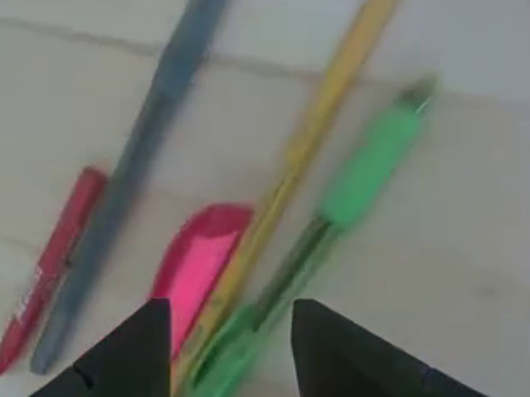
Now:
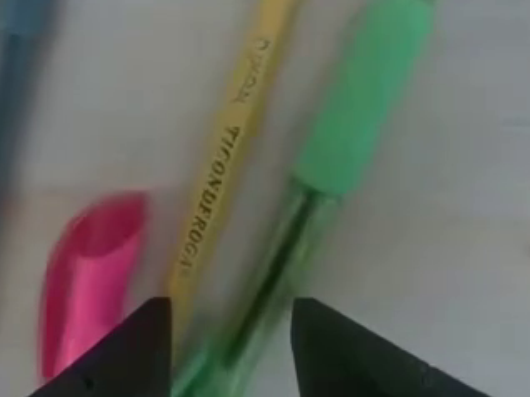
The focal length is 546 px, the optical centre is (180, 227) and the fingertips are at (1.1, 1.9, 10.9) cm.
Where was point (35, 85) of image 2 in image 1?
[170, 126]
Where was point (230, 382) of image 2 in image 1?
[254, 341]
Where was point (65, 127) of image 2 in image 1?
[184, 154]
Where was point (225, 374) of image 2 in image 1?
[252, 335]
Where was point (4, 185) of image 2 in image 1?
[138, 184]
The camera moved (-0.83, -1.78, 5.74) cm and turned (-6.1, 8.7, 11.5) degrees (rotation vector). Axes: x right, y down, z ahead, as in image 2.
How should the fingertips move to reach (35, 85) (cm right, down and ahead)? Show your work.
Same point in image 1: (170, 126)
Lens distortion: small
Without the rotation = (170, 126) rotated by (6.1, -8.7, -11.5) degrees = (58, 75)
Disparity in x = 58 − 35 = 23 px
Pixels from centre = 58 − 180 = -122 px
Depth = (focal length × move right − pixels from centre × move ahead) / disparity = (546 × (-0.83) − (-122) × 5.74) / 23 = (-453.18 − (-700.28)) / 23 = 247.1 / 23 = 10.7 cm
Right of the camera = (x − centre x) × depth / focal length = (35 − 180) × 10.7 / 546 = -2.8 cm
Down from the camera = (y − centre y) × depth / focal length = (85 − 227) × 10.7 / 546 = -2.8 cm
From the fingertips = (right, down, depth) − fingertips = (-2.8, -2.8, 10.7) − (1.1, 1.9, 10.9) = (-3.9, -4.7, -0.2) cm
Between the fingers? no
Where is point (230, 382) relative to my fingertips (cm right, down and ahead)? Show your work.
Same point in image 1: (254, 341)
Lens distortion: small
Without the rotation = (254, 341) rotated by (6.1, -8.7, -11.5) degrees = (186, 272)
Disparity in y = 272 − 382 = -110 px
Pixels from centre = 272 − 227 = 45 px
Depth = (focal length × move down − pixels from centre × move ahead) / disparity = (546 × (-1.78) − 45 × 5.74) / (-110) = (-971.88 − 258.3) / (-110) = -1230.18 / (-110) = 11.2 cm
Right of the camera = (x − centre x) × depth / focal length = (230 − 180) × 11.2 / 546 = 1.0 cm
Down from the camera = (y − centre y) × depth / focal length = (382 − 227) × 11.2 / 546 = 3.2 cm
From the fingertips = (right, down, depth) − fingertips = (1.0, 3.2, 11.2) − (1.1, 1.9, 10.9) = (-0.1, 1.3, 0.3) cm
Between the fingers? maybe
